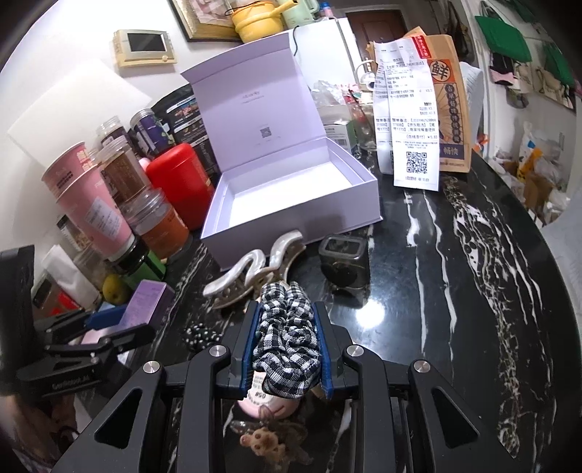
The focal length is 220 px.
**i need the depth for the spot at (x=372, y=358)
Report lengths in centimeters. Just the number.**
7.0

**Which of the spot at (x=347, y=163) and the spot at (x=274, y=156) is the camera farther from?**
spot at (x=274, y=156)

**The spot at (x=278, y=113) is how far from the spot at (x=372, y=358)? Report lengths in centimeters. Just the number.**
43.5

**What distance is the spot at (x=142, y=92) from the camera at? Report lengths in centimeters. Just the number.**
38.7

**Who's closer to the camera, the spot at (x=324, y=165) or the spot at (x=159, y=178)?**
spot at (x=159, y=178)

**Could you estimate how far the spot at (x=278, y=113) is from the camera? Report lengths in centimeters. Just the number.**
37.9

**what is distance between the spot at (x=274, y=156) and the spot at (x=324, y=165)
Report lengths in centimeters. Just the number.**
10.2

